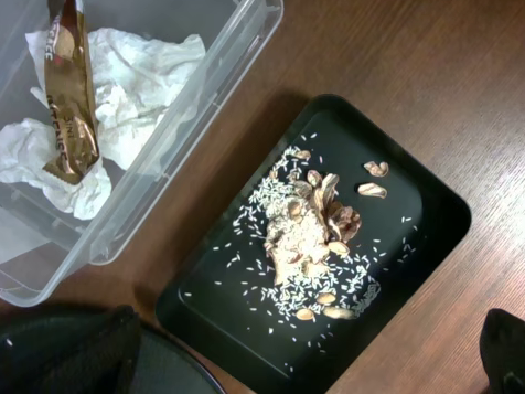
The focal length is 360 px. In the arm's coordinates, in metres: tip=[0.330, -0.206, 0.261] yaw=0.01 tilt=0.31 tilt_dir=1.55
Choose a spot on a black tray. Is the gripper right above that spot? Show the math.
Black tray: pixel (204, 312)
Spot straight below the gripper: (306, 197)
Error right in the image ≈ -0.107 m
Error up in the image ≈ -0.125 m
Image right, in the arm's axes = (cos(yaw), sin(yaw)) = (cos(0.01), sin(0.01)) = (1.000, 0.010)
Image up, in the arm's axes = (-sin(yaw), cos(yaw)) = (-0.010, 1.000)
Move = error right × image right + error up × image up = -0.107 × (1.000, 0.010) + (-0.125) × (-0.010, 1.000) = (-0.106, -0.126) m
Target = tip + move = (0.330, -0.206) + (-0.106, -0.126) = (0.224, -0.332) m
Distance to move = √((-0.106)² + (-0.126)²) = 0.165 m
Lined up (within 0.02 m)? 0.165 ≥ 0.02, so no
